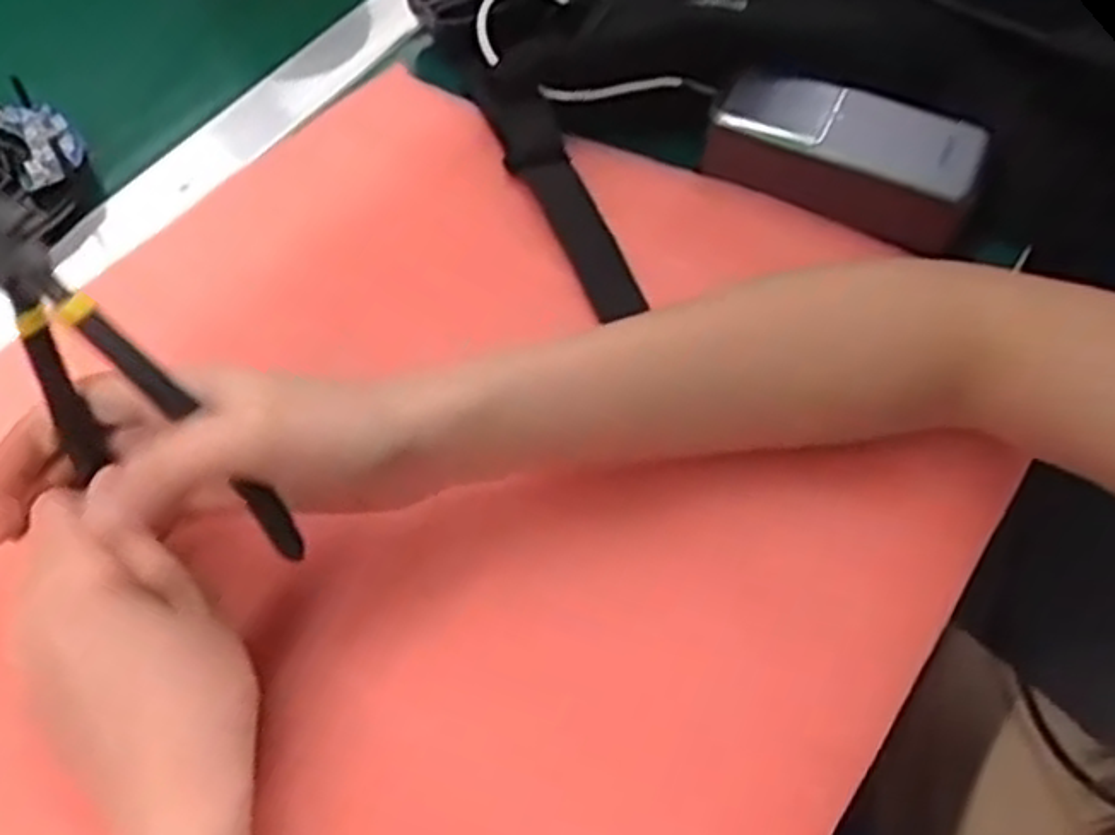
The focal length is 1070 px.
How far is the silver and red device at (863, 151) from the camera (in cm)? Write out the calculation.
Edges: (709, 117), (975, 196)
Real span ≈ 13.6 cm
Span in pixels = sqrt((975 - 709)^2 + (196 - 117)^2) = 277 px
Distance = focal length * real span / span in pixels = 1070 * 13.6 / 277 = 52.5 cm
